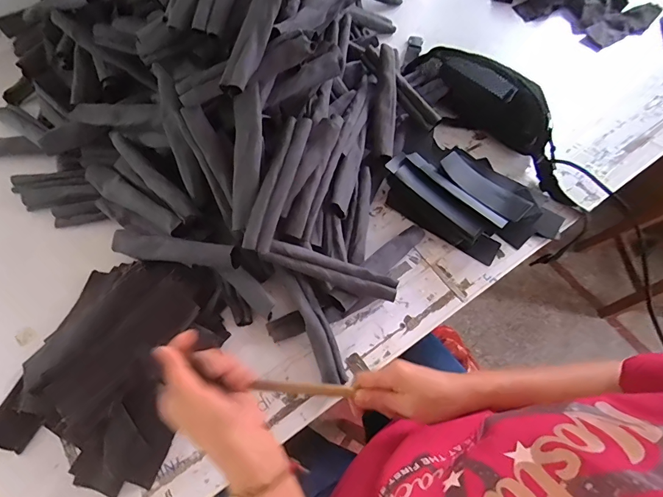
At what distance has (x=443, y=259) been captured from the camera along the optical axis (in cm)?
61.5

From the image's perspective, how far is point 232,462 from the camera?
0.341 m

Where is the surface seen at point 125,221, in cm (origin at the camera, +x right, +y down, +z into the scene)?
(-30.2, -3.9, 53.9)

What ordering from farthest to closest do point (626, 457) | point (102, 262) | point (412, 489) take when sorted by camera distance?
point (102, 262), point (412, 489), point (626, 457)

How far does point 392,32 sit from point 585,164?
0.451m

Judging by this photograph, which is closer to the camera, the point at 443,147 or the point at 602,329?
the point at 443,147

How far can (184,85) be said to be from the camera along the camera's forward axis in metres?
0.467

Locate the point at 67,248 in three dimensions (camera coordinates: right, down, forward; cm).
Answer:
(-38.7, 0.0, 53.4)

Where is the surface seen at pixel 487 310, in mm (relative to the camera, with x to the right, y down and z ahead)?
(543, 221, 1409)

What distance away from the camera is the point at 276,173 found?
0.488 metres

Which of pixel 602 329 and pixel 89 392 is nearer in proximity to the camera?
pixel 89 392

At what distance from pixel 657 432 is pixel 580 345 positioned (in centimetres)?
133.3

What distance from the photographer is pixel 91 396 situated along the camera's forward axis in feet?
1.403

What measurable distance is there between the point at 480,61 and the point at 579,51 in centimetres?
38.9

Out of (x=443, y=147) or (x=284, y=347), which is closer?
(x=284, y=347)

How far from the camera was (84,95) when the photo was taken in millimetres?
555

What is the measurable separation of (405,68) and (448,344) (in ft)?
2.543

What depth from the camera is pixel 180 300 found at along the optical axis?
0.486m

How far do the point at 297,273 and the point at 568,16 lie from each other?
905 millimetres

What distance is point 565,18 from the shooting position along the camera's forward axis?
3.020ft

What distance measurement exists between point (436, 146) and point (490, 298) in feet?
3.002

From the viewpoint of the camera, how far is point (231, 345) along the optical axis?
0.506 meters

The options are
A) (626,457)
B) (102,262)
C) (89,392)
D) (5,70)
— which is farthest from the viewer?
(5,70)
